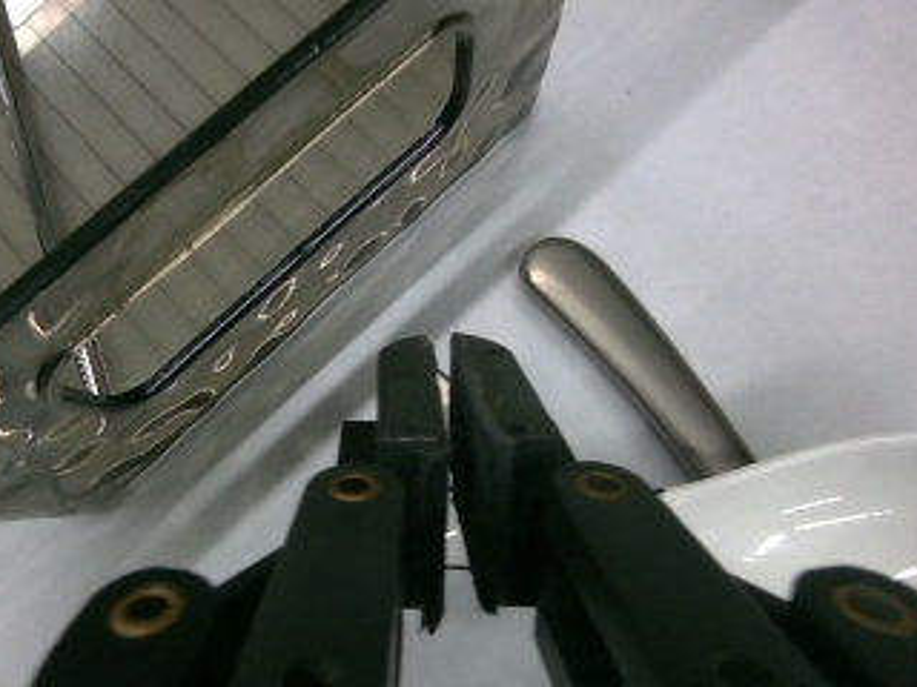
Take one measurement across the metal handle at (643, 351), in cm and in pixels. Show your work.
Real span ≈ 1.4 cm
Endpoints: (617, 376), (664, 334)
Span in pixels = sqrt((664 - 617)^2 + (376 - 334)^2) = 63 px
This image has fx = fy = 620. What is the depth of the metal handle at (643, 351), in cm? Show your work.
Distance from the camera = focal length * real span / span in pixels = 620 * 1.4 / 63 = 13.8 cm
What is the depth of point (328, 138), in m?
0.152
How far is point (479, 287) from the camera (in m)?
0.143
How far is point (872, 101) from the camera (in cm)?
14.7
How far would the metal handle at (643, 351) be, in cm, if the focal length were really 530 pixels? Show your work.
Distance from the camera = focal length * real span / span in pixels = 530 * 1.4 / 63 = 11.8 cm
